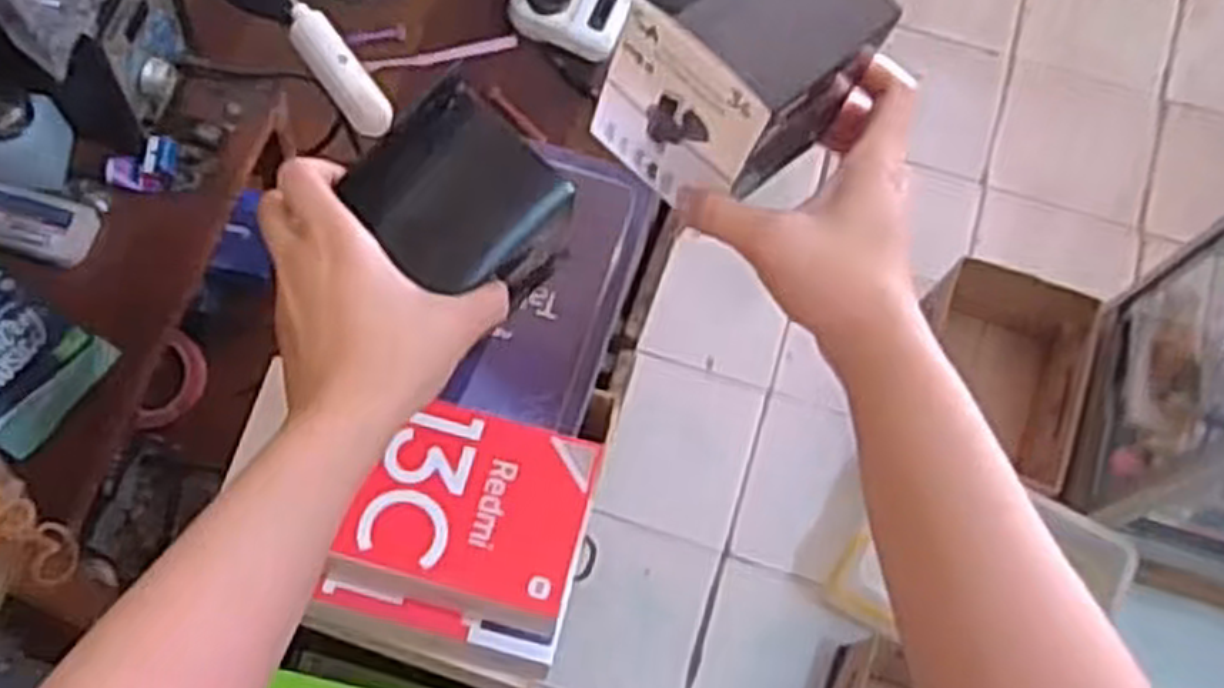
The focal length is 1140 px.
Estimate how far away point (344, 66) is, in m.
0.654
